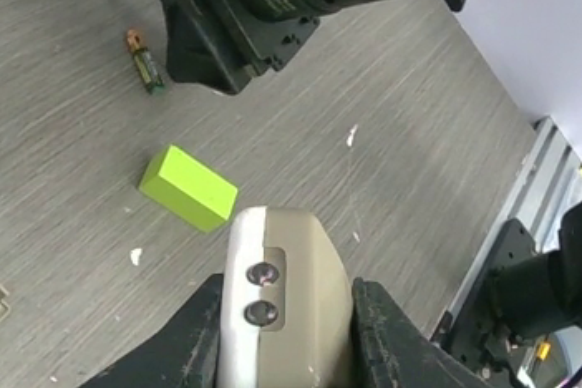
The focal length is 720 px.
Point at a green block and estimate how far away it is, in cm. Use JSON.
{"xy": [181, 183], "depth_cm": 40.7}
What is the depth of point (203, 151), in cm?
46.2
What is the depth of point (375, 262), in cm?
53.1
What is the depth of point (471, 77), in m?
0.753
